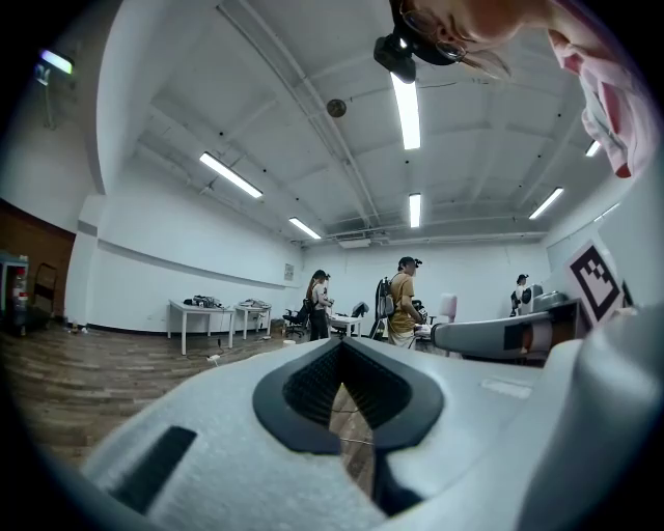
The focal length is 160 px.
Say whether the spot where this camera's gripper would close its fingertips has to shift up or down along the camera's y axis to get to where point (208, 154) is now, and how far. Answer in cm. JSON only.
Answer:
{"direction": "up", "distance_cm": 155.4}

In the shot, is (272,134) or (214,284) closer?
(272,134)

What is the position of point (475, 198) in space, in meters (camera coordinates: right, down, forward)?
(3.474, -1.624, 2.924)

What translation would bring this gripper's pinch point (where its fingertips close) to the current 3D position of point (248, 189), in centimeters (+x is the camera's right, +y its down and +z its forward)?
(-145.7, -131.5, 218.1)

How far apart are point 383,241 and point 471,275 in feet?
8.68

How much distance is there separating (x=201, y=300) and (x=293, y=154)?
294.5 cm

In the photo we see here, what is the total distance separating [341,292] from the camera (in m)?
4.81

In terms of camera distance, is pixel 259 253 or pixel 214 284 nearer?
pixel 214 284

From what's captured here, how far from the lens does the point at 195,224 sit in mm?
2555

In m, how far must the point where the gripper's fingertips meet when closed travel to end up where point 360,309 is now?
3.95

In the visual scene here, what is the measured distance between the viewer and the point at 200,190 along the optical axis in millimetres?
2581

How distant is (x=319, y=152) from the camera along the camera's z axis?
2.30 meters

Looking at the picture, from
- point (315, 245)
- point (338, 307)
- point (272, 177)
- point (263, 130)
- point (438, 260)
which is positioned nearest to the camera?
point (263, 130)

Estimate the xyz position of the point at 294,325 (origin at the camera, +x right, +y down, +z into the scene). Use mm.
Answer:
(-1182, 1774, 4302)

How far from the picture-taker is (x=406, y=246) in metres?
4.35

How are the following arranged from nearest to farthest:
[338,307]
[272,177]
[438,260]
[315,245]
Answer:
[272,177] < [438,260] < [338,307] < [315,245]

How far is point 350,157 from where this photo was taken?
224.6 cm

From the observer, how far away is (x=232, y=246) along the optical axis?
3.40 metres

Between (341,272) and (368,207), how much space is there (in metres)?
2.15

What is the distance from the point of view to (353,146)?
2191 millimetres

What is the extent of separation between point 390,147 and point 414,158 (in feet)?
1.64

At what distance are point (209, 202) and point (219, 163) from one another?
62.06 inches

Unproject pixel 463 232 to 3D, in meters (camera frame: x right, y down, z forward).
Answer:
(3.667, -0.900, 3.704)

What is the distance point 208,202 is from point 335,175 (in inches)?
110.78

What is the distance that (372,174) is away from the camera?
2771 millimetres

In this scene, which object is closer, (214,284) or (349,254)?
(214,284)

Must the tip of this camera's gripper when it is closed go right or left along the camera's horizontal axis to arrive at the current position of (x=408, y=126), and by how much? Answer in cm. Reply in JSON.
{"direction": "right", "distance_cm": 77.1}
